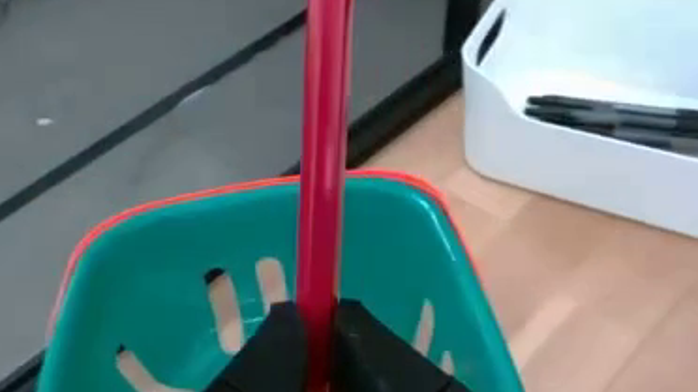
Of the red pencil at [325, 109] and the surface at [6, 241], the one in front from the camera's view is the red pencil at [325, 109].
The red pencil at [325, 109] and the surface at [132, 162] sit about 1.65 metres from each other.
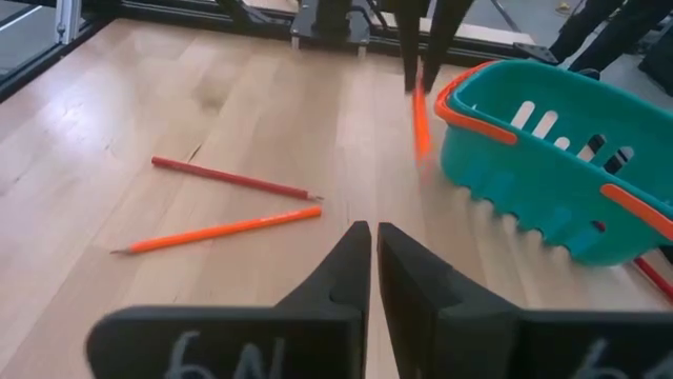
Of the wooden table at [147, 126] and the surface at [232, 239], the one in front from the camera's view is the surface at [232, 239].
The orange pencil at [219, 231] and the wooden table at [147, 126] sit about 0.18 metres from each other.
